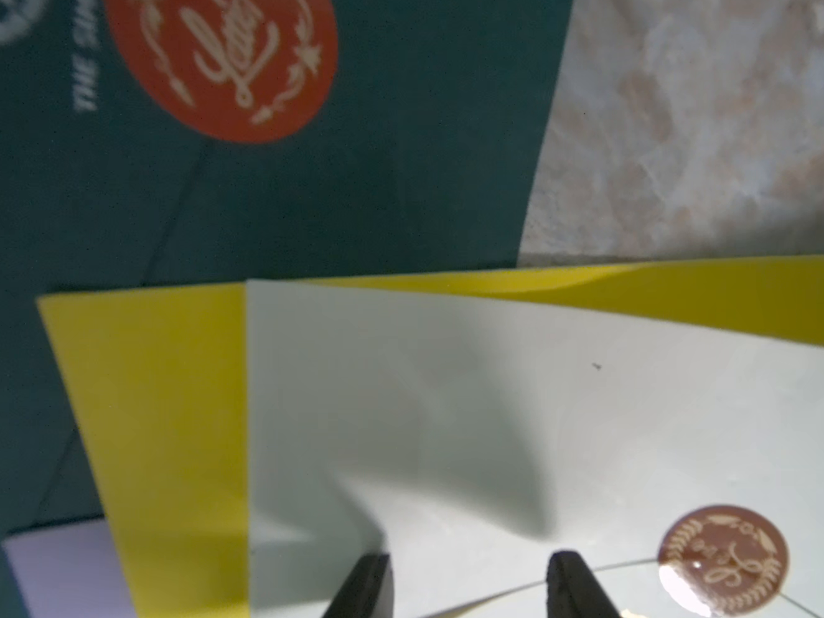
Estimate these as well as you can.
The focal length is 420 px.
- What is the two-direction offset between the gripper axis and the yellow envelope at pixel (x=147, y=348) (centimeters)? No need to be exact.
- Move 6 cm to the left and 5 cm up.
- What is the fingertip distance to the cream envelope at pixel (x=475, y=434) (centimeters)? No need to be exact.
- Looks like 3 cm.
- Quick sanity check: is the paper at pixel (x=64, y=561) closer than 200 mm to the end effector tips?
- yes
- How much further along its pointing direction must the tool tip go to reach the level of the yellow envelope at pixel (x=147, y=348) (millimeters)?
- Approx. 9 mm.
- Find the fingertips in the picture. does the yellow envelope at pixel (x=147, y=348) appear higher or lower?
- The yellow envelope at pixel (x=147, y=348) is higher in the picture.
